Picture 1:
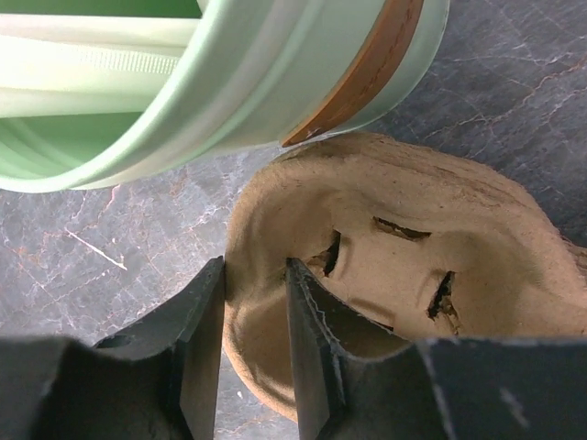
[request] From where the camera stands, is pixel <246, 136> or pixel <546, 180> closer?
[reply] pixel <246, 136>
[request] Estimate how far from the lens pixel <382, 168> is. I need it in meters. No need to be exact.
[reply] 0.11
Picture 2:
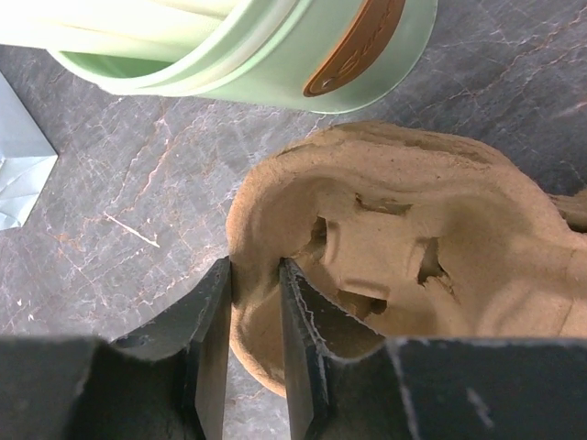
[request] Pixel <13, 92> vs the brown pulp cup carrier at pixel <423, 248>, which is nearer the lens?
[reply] brown pulp cup carrier at pixel <423, 248>
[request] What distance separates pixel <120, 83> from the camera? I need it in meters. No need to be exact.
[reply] 0.10
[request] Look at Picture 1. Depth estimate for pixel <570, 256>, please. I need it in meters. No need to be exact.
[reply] 0.10
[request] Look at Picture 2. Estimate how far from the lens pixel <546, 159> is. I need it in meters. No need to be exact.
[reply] 0.20
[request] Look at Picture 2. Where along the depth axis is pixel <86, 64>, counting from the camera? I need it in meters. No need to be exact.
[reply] 0.11
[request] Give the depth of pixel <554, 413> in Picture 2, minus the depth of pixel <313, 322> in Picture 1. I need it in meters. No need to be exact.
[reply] -0.05
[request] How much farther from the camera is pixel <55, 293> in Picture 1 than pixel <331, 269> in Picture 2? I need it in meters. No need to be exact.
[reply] 0.17
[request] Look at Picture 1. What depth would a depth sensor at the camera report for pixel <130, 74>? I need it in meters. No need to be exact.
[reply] 0.09
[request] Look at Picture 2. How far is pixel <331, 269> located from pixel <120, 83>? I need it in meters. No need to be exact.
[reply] 0.10
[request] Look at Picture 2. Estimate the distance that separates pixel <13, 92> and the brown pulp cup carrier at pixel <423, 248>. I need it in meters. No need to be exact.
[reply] 0.41
